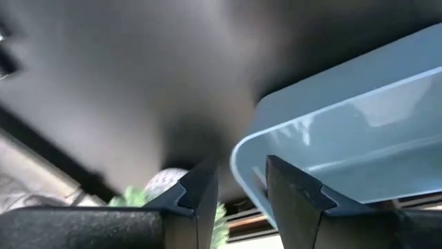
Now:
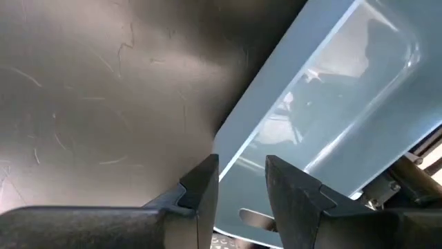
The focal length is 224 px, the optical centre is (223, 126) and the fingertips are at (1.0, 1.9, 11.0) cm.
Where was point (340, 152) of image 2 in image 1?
[357, 168]
